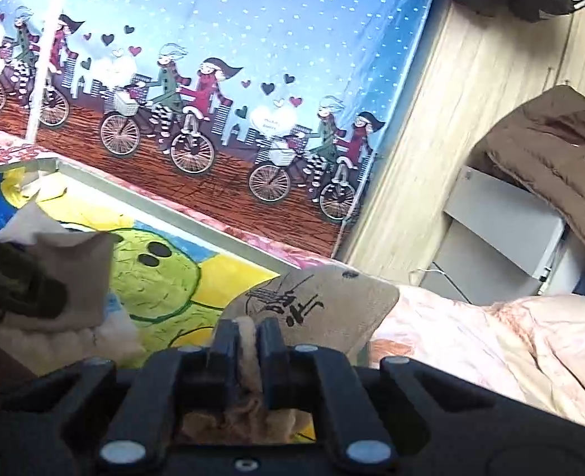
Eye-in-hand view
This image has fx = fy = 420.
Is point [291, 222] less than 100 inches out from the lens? Yes
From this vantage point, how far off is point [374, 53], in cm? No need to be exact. Point [374, 53] sits about 96 centimeters away.
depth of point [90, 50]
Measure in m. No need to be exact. 0.80 meters, roughly.
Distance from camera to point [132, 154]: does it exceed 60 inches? No
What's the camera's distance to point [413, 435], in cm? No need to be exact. 7 centimeters from the camera.
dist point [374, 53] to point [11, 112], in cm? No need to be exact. I'd say 90 centimeters.
